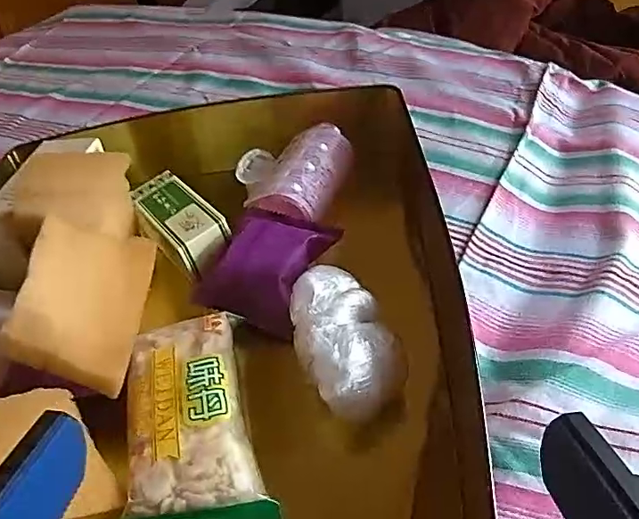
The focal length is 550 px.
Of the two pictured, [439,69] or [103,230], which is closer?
[103,230]

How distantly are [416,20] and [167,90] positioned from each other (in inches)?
11.49

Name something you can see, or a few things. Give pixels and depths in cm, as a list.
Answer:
- shiny plastic snack packet (186, 432): 19.4 cm

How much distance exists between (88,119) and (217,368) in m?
0.339

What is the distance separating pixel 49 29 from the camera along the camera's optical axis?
27.00 inches

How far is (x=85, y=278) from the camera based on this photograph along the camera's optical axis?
21.4 cm

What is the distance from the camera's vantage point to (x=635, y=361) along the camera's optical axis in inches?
8.72

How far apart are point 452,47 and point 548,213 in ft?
0.759

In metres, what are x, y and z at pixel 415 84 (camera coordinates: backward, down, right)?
(-0.414, -0.138, 0.076)

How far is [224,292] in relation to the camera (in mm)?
255

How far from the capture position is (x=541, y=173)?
1.099ft

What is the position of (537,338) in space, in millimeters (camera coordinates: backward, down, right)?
(-242, 37, 103)

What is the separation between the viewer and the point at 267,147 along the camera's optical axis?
13.53 inches

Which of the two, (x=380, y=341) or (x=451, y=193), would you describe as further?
(x=451, y=193)

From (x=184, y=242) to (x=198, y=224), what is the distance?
0.043 ft

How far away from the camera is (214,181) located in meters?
0.352

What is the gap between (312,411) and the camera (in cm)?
23.0

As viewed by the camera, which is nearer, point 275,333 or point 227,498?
point 227,498
